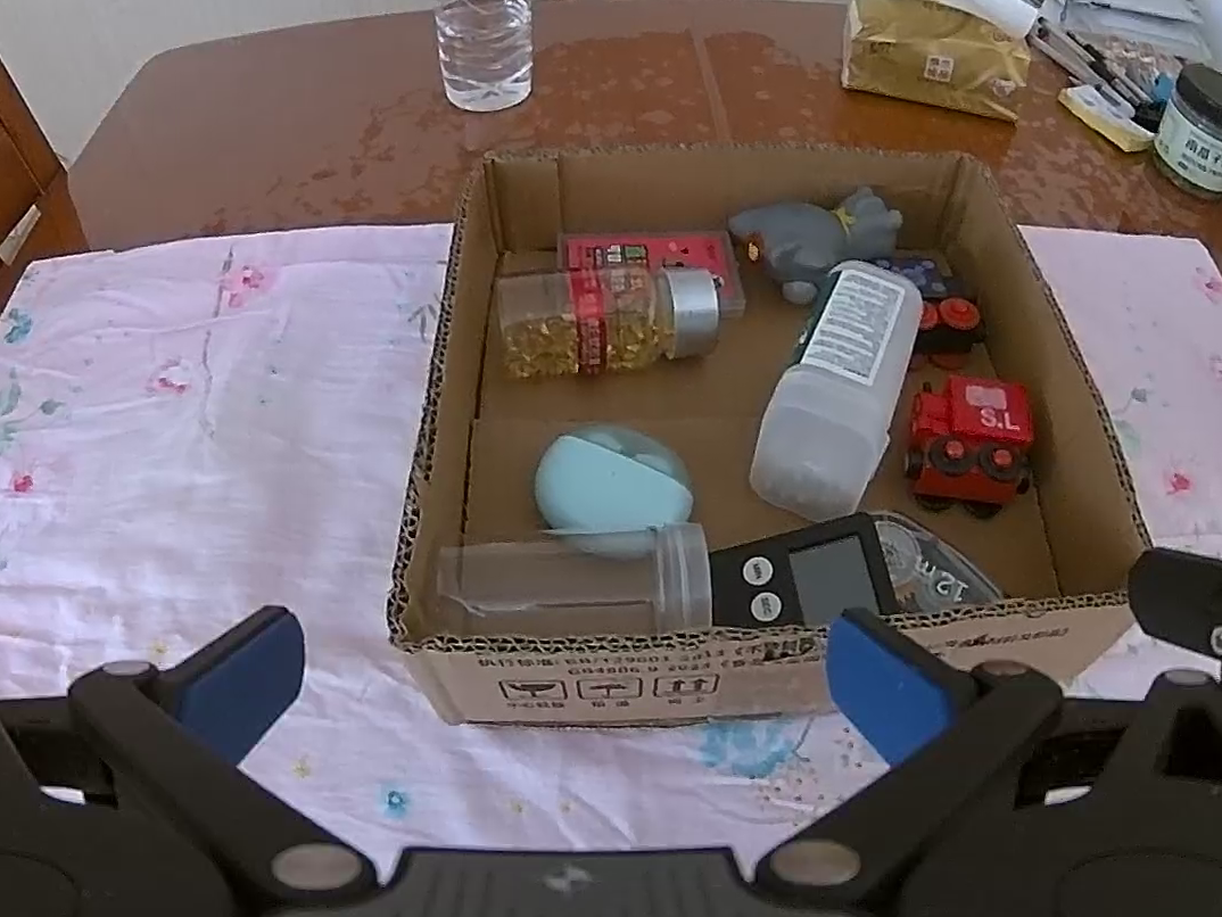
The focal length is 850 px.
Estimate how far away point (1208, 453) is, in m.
0.341
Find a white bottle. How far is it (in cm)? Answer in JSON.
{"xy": [839, 393], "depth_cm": 27.4}
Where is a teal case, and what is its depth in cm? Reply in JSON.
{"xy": [611, 489], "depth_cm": 30.6}
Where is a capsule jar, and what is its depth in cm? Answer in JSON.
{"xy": [600, 327], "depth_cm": 33.8}
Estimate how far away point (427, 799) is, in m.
0.276
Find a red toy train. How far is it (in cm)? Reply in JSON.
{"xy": [972, 438], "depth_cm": 30.2}
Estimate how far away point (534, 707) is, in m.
0.270
